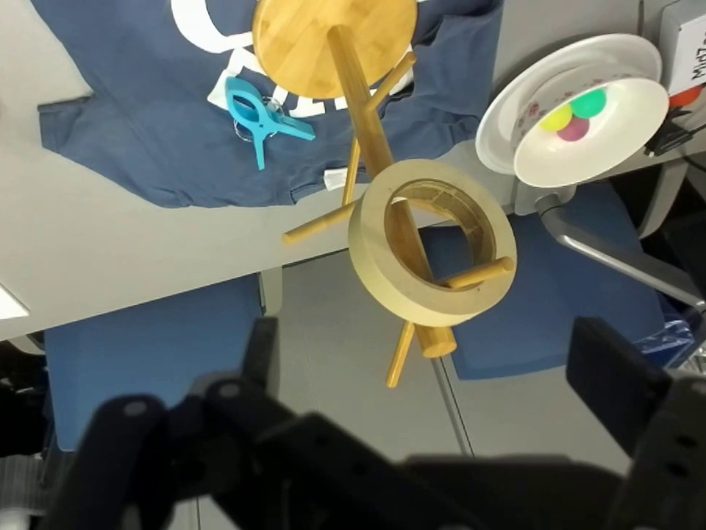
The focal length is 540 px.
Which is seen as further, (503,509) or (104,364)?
(104,364)

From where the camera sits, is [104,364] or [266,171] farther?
[104,364]

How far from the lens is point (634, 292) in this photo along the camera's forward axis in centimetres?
117.7

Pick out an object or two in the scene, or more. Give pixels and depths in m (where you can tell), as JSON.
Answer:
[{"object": "blue clamp", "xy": [259, 118], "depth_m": 0.587}, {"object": "tape", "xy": [385, 276]}]

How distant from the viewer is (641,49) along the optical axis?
0.62 meters

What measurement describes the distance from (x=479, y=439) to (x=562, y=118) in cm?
92.9

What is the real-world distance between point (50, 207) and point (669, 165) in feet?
3.32

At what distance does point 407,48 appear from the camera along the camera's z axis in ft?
1.84

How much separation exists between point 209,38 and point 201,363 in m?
0.77

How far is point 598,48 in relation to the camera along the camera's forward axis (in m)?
0.61

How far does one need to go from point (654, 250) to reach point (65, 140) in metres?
1.14

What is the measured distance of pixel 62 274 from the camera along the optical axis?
2.621ft

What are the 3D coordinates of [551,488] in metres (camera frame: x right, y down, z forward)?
(0.033, 0.037, 0.091)

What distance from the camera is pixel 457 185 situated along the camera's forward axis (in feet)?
1.21

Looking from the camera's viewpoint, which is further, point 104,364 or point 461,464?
point 104,364

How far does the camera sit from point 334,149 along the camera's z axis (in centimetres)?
67.7

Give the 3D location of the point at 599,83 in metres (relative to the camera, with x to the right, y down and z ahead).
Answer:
(0.257, -0.190, 0.584)

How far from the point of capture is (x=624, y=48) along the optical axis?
0.62 metres
